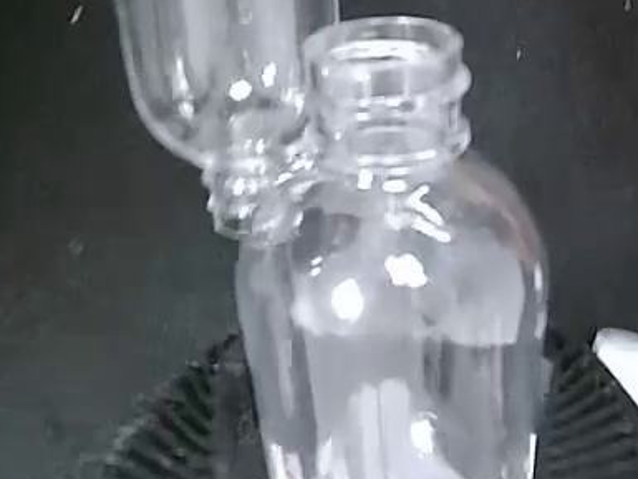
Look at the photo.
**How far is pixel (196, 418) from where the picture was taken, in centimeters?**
11.1 cm

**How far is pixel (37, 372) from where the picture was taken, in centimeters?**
20.3 cm

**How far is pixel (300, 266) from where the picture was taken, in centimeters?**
10.4 cm

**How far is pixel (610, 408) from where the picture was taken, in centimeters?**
10.4 cm

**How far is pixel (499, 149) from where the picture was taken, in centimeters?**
17.5 cm

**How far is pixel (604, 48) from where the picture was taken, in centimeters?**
16.5 cm

